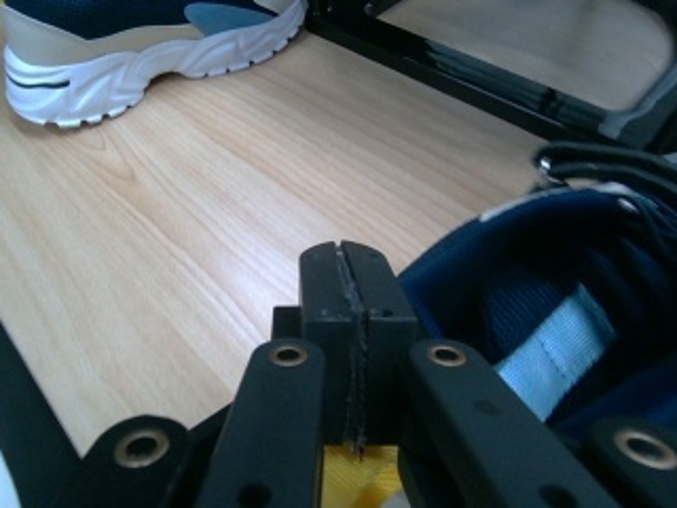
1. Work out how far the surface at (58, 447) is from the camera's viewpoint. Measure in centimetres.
24.6
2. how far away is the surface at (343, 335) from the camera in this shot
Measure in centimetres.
7.8
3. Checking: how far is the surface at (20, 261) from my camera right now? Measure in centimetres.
23.5
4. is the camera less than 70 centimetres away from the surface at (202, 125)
Yes
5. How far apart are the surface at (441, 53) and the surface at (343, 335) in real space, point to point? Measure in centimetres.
28.5
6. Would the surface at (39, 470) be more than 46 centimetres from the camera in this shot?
No
